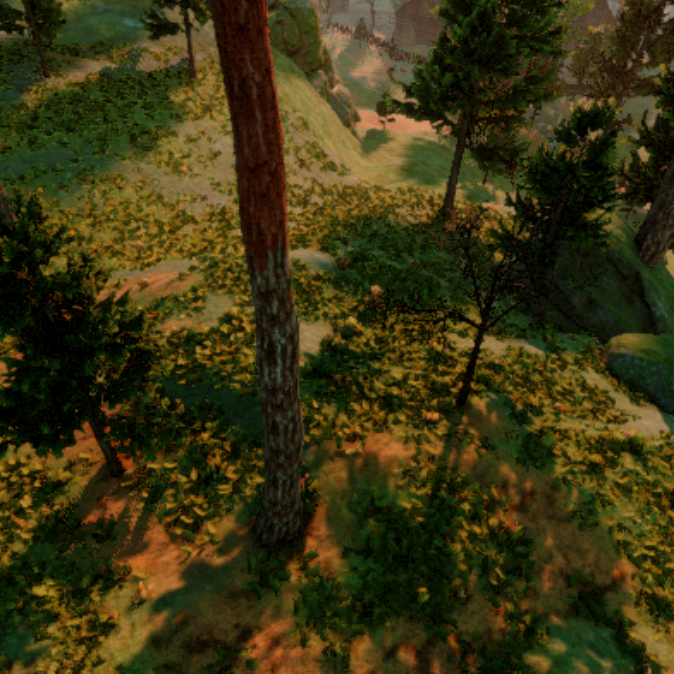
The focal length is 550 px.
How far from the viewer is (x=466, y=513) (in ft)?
34.4

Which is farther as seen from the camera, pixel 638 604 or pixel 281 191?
pixel 638 604

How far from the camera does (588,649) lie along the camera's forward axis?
879cm

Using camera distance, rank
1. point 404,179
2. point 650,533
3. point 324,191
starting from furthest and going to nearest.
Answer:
1. point 404,179
2. point 324,191
3. point 650,533

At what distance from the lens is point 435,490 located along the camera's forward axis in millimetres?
10698

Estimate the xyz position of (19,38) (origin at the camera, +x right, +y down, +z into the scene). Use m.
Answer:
(-17.96, -16.96, 32.67)

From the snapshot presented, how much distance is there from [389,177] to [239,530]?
117ft

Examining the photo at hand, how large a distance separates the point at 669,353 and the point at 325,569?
13608 mm

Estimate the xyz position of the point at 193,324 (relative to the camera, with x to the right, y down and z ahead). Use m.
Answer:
(-3.79, -0.33, 14.93)

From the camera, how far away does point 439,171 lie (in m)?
43.8

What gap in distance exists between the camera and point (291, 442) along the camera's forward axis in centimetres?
785

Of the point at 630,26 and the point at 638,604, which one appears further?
the point at 630,26

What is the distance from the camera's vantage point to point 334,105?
4427 centimetres

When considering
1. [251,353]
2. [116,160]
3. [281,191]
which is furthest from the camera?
[116,160]

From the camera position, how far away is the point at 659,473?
1218cm

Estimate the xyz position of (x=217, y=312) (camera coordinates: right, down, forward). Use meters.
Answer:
(-3.26, -0.68, 15.43)

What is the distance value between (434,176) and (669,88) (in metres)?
17.8

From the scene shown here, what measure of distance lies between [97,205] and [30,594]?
699 inches

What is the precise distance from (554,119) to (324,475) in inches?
2575

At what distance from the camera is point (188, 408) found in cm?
1264

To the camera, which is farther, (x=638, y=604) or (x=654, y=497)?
(x=654, y=497)

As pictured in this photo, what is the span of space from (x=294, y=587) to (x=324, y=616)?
70cm

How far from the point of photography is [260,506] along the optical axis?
10.6m
